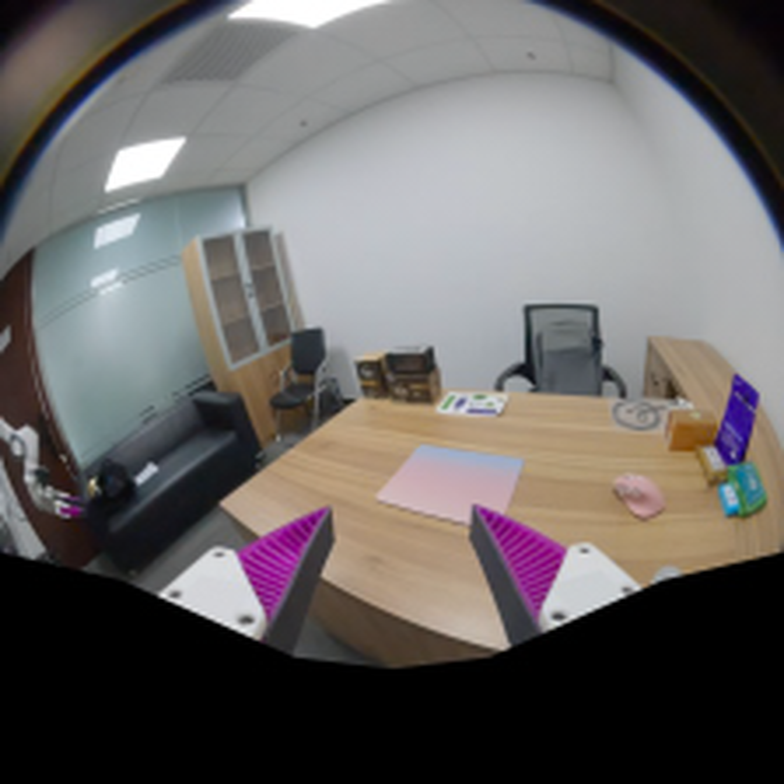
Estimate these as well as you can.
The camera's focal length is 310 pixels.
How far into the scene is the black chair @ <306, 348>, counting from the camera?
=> 261.7 cm or so.
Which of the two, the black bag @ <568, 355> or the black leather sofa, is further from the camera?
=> It's the black leather sofa.
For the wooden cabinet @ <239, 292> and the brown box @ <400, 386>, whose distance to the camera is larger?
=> The wooden cabinet is deeper.
